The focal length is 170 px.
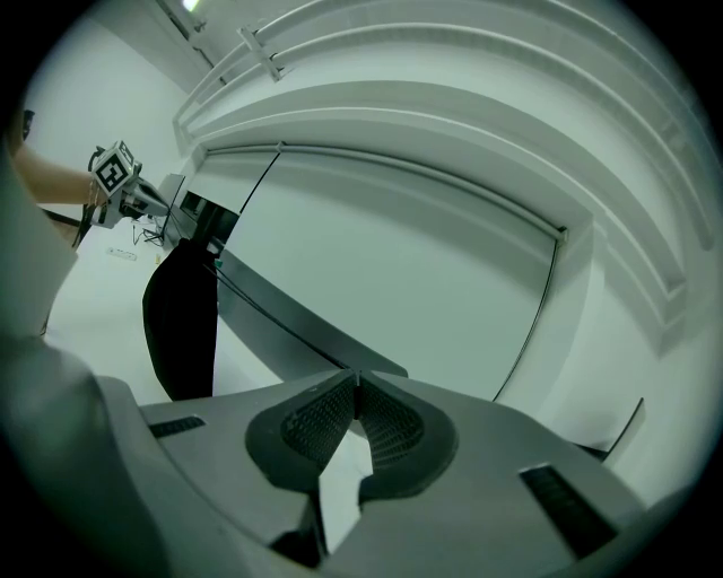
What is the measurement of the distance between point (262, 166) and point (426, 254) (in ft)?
4.29

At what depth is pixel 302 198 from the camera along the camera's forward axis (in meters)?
0.84

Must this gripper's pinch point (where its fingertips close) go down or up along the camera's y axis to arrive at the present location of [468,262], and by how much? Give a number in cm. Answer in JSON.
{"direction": "up", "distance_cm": 15.6}

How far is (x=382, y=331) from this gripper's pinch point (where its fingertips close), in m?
0.56

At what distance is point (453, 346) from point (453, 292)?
20.2cm

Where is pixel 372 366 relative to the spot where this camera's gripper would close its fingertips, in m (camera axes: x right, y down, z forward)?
(0.032, 0.138, 0.292)

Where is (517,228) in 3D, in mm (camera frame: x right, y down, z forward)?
(671, -259, 564)

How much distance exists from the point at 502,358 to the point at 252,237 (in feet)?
4.53

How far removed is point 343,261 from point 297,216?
383 millimetres

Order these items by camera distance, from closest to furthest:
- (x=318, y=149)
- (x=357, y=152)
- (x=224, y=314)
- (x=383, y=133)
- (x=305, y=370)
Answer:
(x=305, y=370) → (x=224, y=314) → (x=383, y=133) → (x=357, y=152) → (x=318, y=149)

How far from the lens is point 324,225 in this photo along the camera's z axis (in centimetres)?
77.8

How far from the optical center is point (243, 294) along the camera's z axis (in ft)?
1.73

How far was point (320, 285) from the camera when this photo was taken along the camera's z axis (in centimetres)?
74.2

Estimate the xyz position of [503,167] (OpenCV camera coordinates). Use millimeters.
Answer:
(543, -465, 462)

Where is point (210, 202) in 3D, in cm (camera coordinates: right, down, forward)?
(-146.8, -83.6, 123.6)

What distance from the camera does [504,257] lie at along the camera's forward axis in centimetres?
57.0

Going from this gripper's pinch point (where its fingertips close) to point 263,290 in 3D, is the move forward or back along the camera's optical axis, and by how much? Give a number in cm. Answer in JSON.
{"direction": "forward", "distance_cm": 39.8}

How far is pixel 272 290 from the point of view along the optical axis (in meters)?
0.49

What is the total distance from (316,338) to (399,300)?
1.145ft

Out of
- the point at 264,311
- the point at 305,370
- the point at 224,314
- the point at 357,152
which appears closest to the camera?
the point at 305,370

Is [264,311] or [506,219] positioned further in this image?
[506,219]

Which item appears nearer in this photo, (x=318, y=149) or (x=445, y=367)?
(x=445, y=367)

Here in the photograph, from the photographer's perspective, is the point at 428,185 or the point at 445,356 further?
the point at 428,185

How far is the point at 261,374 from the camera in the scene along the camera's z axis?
470 millimetres

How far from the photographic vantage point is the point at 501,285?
0.56m

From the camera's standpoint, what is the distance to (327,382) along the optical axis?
0.09 metres

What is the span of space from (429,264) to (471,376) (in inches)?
18.44
